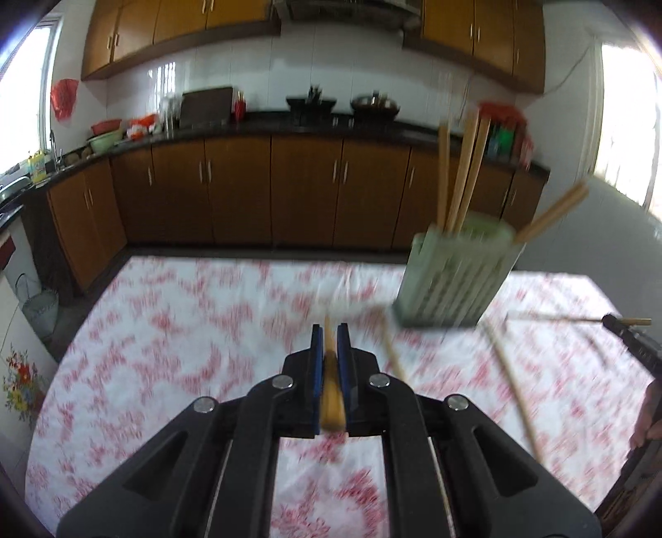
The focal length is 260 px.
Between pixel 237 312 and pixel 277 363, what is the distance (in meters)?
0.095

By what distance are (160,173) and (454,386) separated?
5.461ft

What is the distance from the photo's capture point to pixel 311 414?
6.8cm

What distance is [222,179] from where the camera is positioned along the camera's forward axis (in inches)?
50.17

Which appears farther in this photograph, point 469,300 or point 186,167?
point 186,167

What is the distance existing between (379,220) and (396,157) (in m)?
0.398

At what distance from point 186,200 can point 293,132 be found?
0.755 metres

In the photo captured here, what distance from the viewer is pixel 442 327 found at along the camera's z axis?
0.315 m

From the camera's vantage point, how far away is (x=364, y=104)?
1.259m

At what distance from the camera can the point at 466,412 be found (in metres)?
0.060

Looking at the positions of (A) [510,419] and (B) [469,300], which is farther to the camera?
(B) [469,300]

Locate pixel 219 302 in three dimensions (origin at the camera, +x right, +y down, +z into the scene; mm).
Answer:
(-149, 44, 321)

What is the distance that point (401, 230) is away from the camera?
153.6cm

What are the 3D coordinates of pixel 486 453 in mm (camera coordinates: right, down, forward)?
(45, 52, 48)

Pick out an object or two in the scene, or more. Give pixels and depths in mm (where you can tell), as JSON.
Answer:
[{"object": "wooden chopstick", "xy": [332, 397]}, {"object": "pale green slotted utensil holder", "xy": [455, 273], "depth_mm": 258}]

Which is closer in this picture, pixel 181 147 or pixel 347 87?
pixel 181 147

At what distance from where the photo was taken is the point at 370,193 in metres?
1.384

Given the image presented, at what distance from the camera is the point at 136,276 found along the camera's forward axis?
339mm
